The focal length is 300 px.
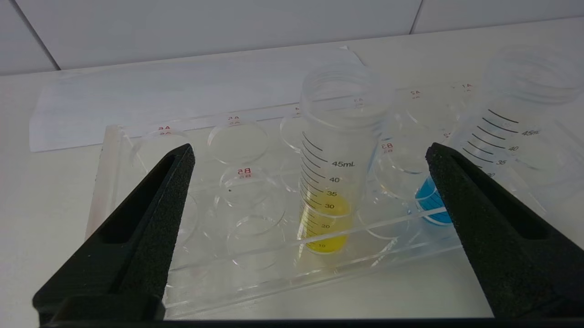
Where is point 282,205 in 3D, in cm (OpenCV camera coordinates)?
(-0.5, 3.1, 20.6)

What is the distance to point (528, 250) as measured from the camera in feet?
0.23

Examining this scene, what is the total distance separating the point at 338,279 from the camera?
18.1 cm

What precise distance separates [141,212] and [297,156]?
16.0 cm

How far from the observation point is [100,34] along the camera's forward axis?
283 millimetres

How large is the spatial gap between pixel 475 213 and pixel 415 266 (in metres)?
0.12

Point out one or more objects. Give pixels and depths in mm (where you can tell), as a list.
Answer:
- clear rack (108, 185)
- blue tube (506, 132): 114 mm
- yellow tube (335, 160): 98 mm

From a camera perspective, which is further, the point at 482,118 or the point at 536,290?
the point at 482,118

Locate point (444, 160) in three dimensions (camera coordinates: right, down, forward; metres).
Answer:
(0.057, -0.001, 0.107)

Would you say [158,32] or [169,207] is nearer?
[169,207]

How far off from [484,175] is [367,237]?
0.11 metres

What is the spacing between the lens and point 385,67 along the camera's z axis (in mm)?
318

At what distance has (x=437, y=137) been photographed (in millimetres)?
256

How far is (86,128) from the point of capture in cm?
24.4

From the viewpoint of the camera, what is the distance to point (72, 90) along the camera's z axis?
10.45 inches

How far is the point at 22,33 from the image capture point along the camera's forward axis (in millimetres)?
267

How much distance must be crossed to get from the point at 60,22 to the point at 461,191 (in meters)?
0.34

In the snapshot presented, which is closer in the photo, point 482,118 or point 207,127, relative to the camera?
point 482,118
